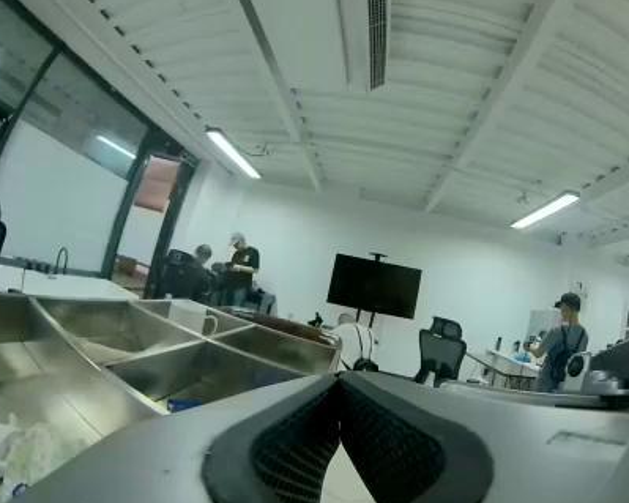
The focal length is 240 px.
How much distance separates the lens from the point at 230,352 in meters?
0.366

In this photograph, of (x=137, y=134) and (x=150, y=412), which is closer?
(x=150, y=412)

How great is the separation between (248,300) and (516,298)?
4.287 metres

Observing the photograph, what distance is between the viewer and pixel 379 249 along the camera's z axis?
3.636m

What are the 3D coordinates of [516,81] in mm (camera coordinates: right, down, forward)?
(1287, -1101, 1019)

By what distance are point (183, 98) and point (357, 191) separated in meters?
2.863

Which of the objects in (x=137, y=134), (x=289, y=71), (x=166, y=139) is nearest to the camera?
(x=289, y=71)

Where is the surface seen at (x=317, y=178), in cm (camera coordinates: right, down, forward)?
(4.2, -111.2, 354.7)

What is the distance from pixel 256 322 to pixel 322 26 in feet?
5.161

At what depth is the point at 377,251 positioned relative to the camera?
3.634m

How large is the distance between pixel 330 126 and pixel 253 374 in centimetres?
266.4

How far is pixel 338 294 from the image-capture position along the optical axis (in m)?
3.183

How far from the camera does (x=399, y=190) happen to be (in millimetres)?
3570

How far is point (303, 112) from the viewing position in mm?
2330

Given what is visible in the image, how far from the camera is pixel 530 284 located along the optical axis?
315.1 cm

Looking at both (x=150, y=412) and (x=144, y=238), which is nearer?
(x=150, y=412)

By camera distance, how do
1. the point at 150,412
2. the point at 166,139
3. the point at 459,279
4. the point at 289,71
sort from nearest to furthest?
the point at 150,412
the point at 289,71
the point at 166,139
the point at 459,279

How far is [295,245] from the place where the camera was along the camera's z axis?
3.818m

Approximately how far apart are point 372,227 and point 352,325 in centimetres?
179.8

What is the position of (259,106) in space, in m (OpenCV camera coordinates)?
(-0.638, -1.623, 2.397)

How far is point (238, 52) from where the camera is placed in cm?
165.3

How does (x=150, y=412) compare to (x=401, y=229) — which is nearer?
(x=150, y=412)

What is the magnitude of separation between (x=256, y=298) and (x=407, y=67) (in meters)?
3.183
